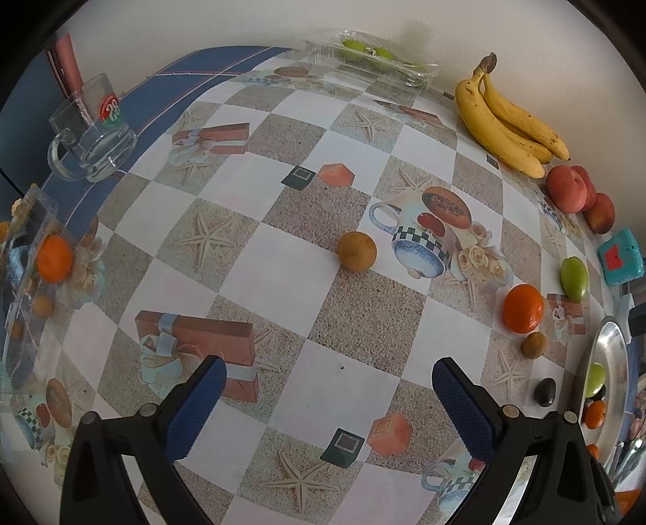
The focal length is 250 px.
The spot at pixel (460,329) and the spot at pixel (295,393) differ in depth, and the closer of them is the spot at pixel (295,393).
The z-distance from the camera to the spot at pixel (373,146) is 0.214 m.
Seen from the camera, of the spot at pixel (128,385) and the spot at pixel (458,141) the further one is the spot at pixel (458,141).
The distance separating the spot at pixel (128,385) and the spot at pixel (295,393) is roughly 0.127 m.
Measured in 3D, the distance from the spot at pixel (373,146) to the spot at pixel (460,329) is 0.185 m.
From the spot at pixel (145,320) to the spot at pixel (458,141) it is 0.369 m.
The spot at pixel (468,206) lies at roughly 0.205 m from the camera.
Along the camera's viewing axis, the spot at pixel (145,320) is 0.144 m out.
